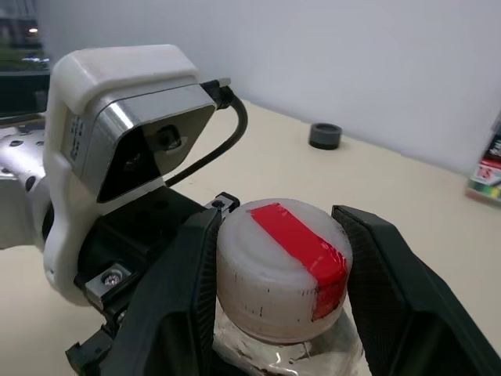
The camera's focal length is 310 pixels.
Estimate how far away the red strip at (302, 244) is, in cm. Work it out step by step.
Physical size ≈ 3.1 cm
Endpoints: (278, 203), (336, 302)
Size in the image = √((336 - 278)² + (302 - 203)²) = 115 px
Distance from the camera = focal length · physical size / size in the image = 310 · 3.1 / 115 = 8.4 cm
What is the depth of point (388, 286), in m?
0.064
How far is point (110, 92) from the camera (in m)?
0.095
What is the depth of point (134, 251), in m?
0.130
